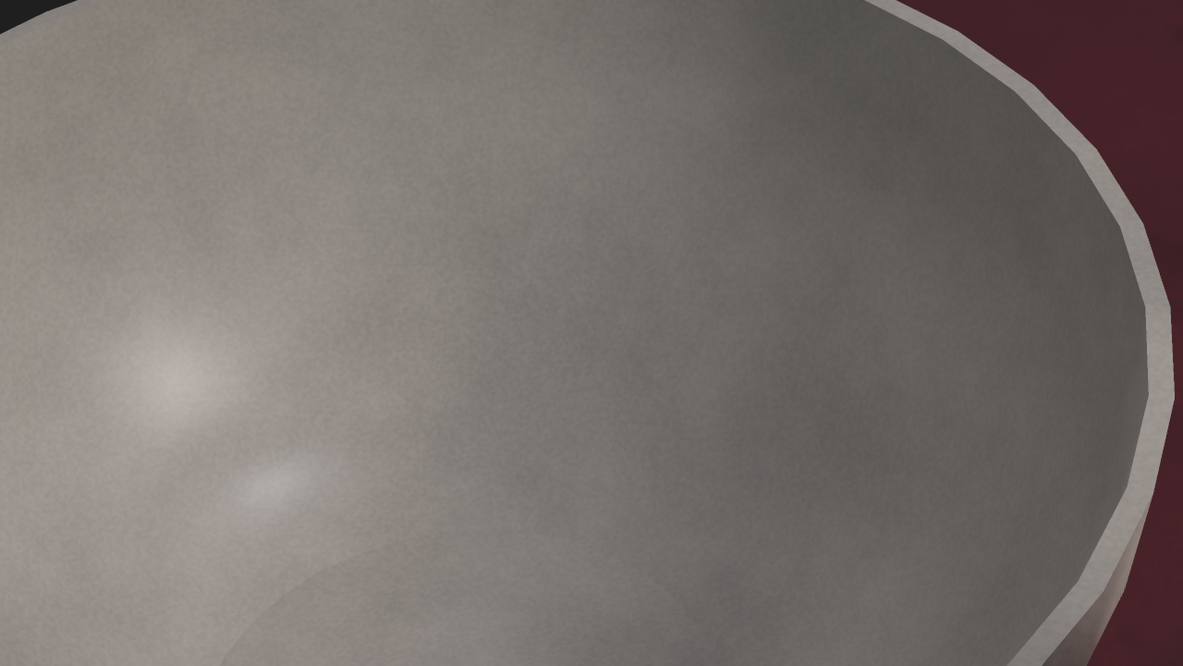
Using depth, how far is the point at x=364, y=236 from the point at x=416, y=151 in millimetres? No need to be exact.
roughly 16 mm
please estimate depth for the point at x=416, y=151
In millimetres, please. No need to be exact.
405 mm from the camera.
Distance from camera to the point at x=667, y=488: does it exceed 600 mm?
no
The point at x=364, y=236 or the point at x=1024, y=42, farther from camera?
That would be the point at x=1024, y=42.
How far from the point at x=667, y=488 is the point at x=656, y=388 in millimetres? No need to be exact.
Best guess: 16 mm.
